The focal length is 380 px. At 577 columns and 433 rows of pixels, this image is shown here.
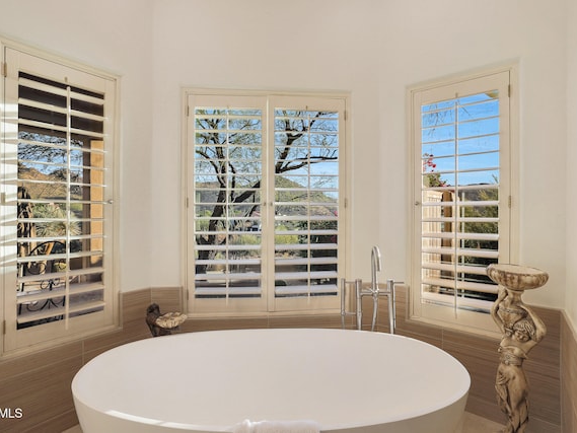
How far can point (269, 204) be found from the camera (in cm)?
273

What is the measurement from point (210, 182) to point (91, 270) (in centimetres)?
97

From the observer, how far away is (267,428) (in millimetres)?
1267

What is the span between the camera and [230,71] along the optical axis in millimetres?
2696

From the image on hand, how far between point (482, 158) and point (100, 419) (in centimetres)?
243

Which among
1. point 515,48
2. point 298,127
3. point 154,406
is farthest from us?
point 298,127

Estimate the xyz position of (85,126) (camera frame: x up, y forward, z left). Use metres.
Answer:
(0.56, 2.30, 1.26)

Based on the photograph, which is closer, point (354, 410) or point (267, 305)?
point (354, 410)

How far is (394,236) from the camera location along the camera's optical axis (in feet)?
9.10

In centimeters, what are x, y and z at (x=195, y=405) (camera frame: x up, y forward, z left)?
(-98, 195, 49)

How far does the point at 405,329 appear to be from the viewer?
270 cm

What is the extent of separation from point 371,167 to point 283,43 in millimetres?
1124

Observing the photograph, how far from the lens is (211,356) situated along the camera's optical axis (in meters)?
2.09

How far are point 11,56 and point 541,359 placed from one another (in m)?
3.32

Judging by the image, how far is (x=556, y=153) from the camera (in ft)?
7.11

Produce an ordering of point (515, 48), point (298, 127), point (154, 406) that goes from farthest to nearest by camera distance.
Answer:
point (298, 127) → point (515, 48) → point (154, 406)

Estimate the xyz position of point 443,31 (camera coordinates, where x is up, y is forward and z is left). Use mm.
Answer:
(1239, 2570, -1039)

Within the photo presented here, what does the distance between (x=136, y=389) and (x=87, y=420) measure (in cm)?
45

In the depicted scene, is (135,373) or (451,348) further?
(451,348)

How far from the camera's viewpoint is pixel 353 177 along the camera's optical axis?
2.83m

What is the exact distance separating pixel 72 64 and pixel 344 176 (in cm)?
192

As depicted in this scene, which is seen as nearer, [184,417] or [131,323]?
[184,417]

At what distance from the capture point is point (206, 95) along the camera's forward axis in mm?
2695
